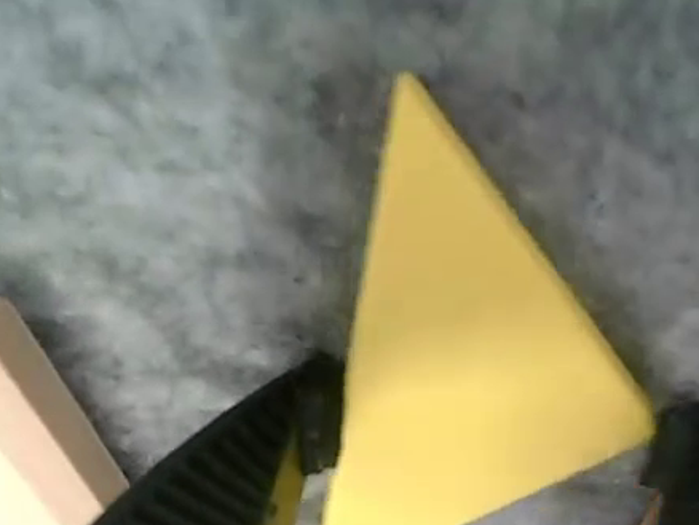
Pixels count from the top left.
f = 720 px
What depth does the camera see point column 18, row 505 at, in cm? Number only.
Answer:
13.4
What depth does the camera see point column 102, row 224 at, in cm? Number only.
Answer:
10.3
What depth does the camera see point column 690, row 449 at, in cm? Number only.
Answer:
10.0
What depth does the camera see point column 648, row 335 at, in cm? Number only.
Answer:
10.8
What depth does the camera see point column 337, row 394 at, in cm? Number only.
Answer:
11.3
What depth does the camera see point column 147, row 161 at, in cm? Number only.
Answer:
9.7
